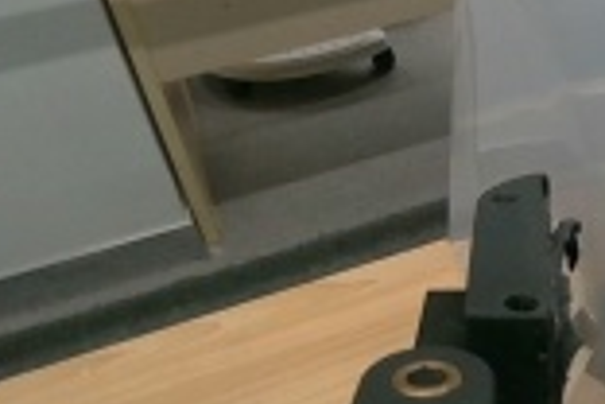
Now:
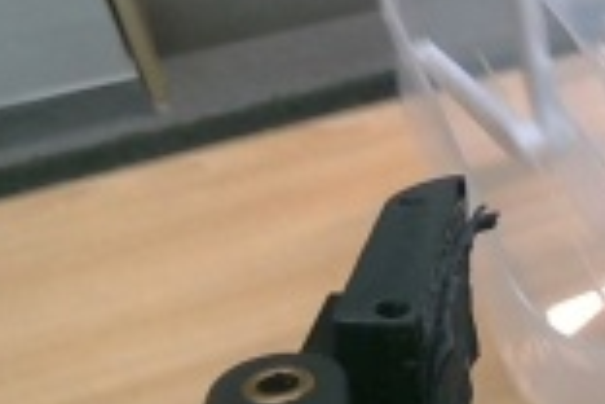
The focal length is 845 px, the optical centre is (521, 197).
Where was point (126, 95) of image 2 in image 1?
[181, 241]
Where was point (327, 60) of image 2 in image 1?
[372, 195]
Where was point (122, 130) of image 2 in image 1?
[178, 275]
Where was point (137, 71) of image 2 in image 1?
[192, 218]
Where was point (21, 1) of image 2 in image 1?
[84, 161]
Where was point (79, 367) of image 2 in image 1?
out of view
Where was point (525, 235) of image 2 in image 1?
hidden
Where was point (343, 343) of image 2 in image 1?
on the gripper
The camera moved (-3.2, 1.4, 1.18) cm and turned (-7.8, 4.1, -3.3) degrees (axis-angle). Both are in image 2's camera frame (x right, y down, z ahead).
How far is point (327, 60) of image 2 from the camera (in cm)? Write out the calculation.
Same point in image 1: (372, 195)
Lens distortion: small
Without the rotation = (372, 195) rotated by (7.8, -4.1, 3.3) degrees = (311, 68)
Disparity in x = 311 - 327 = -16 px
Pixels from centre = 311 - 521 = -210 px
Depth = (focal length × move right - pixels from centre × move ahead) / disparity = (845 × (-3.2) - (-210) × 1.18) / (-16) = (-2704 - (-247.8)) / (-16) = -2456.2 / (-16) = 153.5 cm
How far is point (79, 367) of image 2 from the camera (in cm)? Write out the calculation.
Same point in image 1: out of view, so can't triangulate
Estimated depth ≈ 34.1 cm
